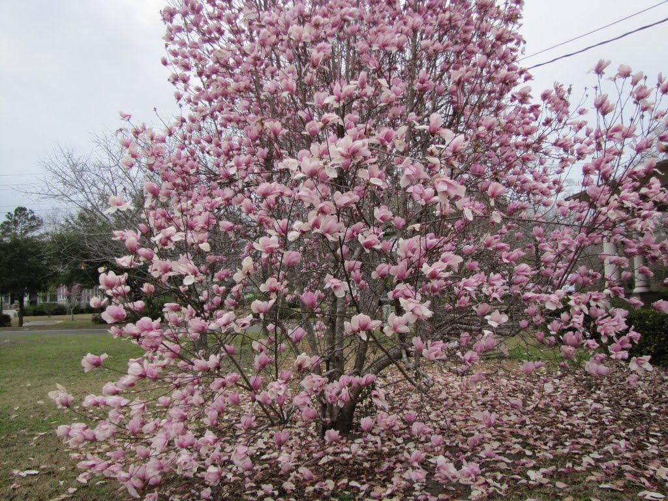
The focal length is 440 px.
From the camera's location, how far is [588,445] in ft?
11.5

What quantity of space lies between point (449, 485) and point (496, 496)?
0.32m

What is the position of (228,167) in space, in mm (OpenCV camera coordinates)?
(-655, -517, 2711)

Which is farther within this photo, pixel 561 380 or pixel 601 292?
pixel 561 380

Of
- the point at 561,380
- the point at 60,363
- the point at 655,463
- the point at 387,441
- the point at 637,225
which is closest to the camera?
the point at 637,225

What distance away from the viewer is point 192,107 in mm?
4059

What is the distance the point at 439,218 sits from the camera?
7.72 feet

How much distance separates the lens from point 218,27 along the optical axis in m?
3.68

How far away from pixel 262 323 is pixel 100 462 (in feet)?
3.55

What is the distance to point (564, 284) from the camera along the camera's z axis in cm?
292

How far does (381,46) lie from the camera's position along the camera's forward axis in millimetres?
2867

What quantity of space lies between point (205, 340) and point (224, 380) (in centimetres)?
71

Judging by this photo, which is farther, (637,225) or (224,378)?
(637,225)

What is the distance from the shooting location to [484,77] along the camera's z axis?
3.58 metres

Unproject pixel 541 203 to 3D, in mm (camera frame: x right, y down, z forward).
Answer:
(1748, -392, 3668)

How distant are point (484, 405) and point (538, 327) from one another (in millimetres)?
2283

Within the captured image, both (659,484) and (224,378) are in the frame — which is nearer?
(224,378)

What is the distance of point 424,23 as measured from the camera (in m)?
3.31

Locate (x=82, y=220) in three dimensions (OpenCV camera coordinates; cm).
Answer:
(-737, -89, 1277)

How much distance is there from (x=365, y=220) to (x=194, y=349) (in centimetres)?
123

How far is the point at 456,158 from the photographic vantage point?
2588 millimetres

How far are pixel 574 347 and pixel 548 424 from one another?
79.6 inches

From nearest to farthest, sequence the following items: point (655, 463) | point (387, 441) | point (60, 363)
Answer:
point (655, 463), point (387, 441), point (60, 363)
